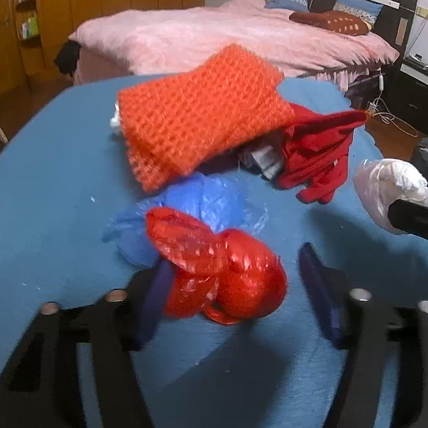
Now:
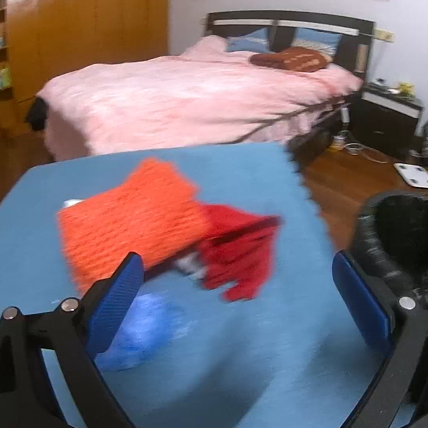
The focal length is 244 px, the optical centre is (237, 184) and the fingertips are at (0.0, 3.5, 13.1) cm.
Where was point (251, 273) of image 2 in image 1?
[329, 173]
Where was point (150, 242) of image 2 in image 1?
[233, 117]
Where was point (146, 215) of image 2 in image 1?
[231, 90]
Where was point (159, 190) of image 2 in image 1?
[246, 70]
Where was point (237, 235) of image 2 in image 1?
[321, 128]
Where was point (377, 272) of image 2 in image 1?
out of view
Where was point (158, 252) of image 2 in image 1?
[241, 129]
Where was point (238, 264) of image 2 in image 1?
[318, 160]
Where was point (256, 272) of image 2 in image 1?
[335, 172]
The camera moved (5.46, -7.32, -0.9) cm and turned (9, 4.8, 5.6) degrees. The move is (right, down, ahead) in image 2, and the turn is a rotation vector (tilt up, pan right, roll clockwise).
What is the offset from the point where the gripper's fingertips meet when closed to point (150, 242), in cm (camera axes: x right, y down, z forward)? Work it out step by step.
In image 1: (233, 117)
Lens distortion: small
Without the rotation = (233, 117) rotated by (-9, -4.8, -5.6) degrees = (208, 158)
Shift in y = 158 - 242 = -84 px
Pixels from centre = 158 - 184 = -26 px
Depth = (focal length * move down - pixels from centre * move ahead) / shift = (244 * (-7.32) - (-26) * (-0.9)) / (-84) = (-1786.08 - 23.4) / (-84) = -1809.48 / (-84) = 21.5 cm
Right of the camera ≈ -8.3 cm
Down from the camera ≈ 5.5 cm
Offset = (right, down, depth) - fingertips = (-8.3, 5.5, 21.5) - (0.0, 3.5, 13.1) = (-8.3, 2.0, 8.4) cm
Between the fingers? no
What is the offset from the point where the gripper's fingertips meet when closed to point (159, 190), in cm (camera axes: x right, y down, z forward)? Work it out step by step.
In image 1: (246, 70)
Lens distortion: too large to triangulate
Estimated depth ≈ 22.4 cm
Right of the camera ≈ -7.4 cm
Down from the camera ≈ 0.6 cm
Offset = (right, down, depth) - fingertips = (-7.4, 0.6, 22.4) - (0.0, 3.5, 13.1) = (-7.4, -2.9, 9.3) cm
Between the fingers? no
